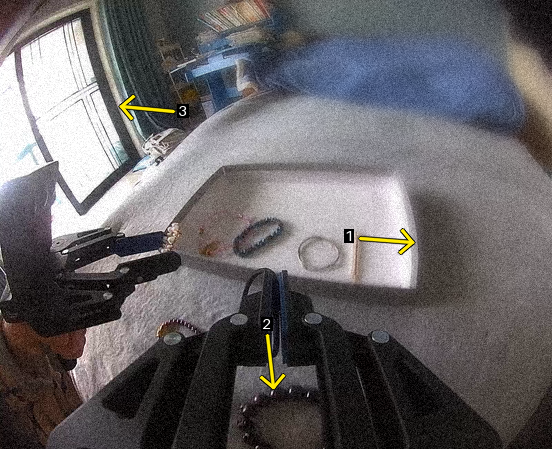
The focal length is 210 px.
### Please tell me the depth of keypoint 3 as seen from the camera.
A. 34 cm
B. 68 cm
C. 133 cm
C

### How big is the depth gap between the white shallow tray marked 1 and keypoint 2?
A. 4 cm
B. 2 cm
A

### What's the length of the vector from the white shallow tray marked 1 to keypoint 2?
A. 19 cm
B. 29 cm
A

